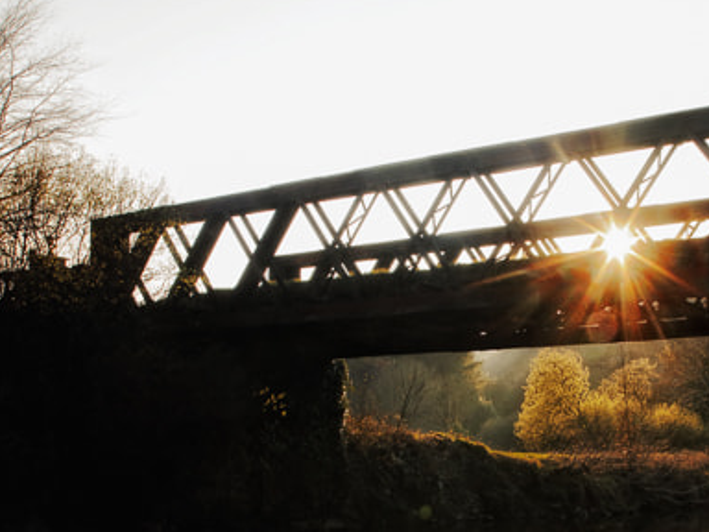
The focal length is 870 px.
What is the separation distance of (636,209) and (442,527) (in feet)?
50.5

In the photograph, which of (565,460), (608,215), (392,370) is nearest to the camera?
(608,215)

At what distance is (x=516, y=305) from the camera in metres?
18.2

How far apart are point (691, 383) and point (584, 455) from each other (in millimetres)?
11448

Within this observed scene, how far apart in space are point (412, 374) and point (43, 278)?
3794cm

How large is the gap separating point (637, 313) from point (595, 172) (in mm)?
3041

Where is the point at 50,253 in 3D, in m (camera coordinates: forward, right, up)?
(23.20, -7.20, 0.19)

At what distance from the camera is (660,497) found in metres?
34.0

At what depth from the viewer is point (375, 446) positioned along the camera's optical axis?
29.1 metres

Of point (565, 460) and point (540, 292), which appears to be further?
point (565, 460)

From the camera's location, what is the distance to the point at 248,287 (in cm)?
2333

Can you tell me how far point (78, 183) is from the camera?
2644 cm

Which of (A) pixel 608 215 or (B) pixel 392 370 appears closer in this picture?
(A) pixel 608 215

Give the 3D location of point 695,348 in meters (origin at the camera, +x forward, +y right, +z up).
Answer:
(44.06, 18.10, -4.31)

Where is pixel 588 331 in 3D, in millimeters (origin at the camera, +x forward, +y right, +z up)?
(19102, 5268, -1469)

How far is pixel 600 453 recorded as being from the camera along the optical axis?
119 feet

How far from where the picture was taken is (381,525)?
2732 cm

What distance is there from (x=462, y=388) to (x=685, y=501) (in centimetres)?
2802

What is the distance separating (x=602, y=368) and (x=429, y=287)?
50785mm

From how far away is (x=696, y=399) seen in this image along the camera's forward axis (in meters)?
43.2

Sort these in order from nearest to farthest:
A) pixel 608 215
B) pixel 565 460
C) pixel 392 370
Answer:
1. pixel 608 215
2. pixel 565 460
3. pixel 392 370

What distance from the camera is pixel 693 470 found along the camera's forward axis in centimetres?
3572
